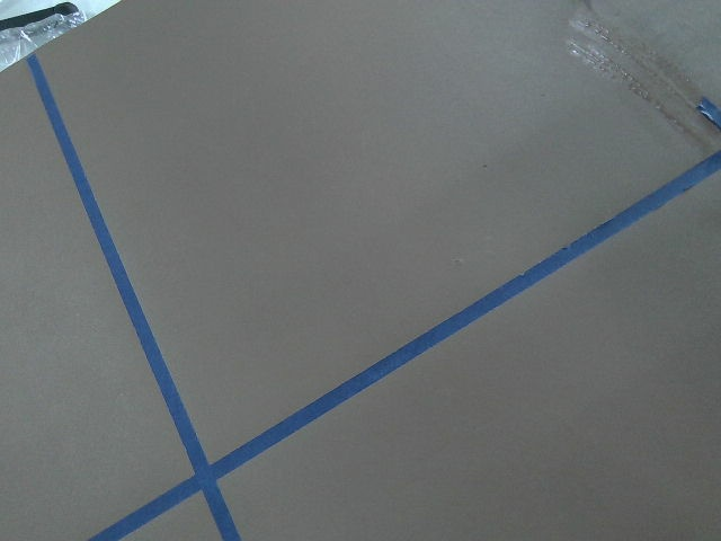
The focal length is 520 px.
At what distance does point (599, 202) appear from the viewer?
13.46 inches

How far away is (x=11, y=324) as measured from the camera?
38.3 centimetres

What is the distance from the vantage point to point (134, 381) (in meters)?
0.355

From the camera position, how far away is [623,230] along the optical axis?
0.334m

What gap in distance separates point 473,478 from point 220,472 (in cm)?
15.5

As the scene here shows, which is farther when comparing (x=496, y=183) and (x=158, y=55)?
(x=158, y=55)

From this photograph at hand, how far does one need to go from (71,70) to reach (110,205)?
5.70 inches

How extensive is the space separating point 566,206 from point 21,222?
40.6cm

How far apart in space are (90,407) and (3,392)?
0.230 feet

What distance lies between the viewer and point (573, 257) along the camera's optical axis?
0.334m

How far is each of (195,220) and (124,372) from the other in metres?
0.117

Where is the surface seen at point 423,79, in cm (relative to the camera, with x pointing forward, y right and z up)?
(39.2, 4.6, 14.5)

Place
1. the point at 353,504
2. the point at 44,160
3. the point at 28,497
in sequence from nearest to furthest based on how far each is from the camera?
the point at 353,504 → the point at 28,497 → the point at 44,160

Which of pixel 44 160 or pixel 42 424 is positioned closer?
pixel 42 424

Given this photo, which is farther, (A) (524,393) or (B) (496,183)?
(B) (496,183)

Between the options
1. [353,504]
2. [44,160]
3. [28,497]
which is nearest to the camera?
[353,504]

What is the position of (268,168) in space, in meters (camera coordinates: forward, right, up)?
(0.390, -0.069, 0.078)

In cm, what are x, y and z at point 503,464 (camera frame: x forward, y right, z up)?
(30.4, 8.2, -11.1)

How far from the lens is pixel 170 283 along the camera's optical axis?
37.3 centimetres

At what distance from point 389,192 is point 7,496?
327 millimetres

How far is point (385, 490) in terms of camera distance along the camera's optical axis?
309 mm

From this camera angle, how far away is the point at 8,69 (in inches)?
18.25

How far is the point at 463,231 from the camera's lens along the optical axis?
35.1cm
